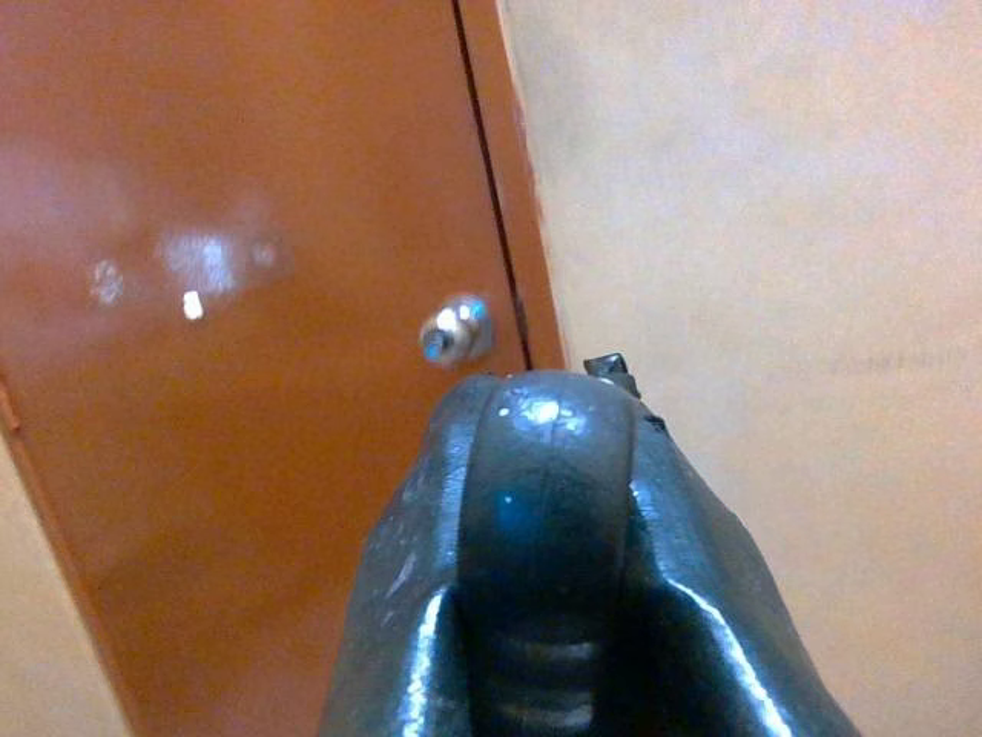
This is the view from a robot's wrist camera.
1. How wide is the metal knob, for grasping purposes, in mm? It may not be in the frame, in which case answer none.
Somewhere near 68 mm.
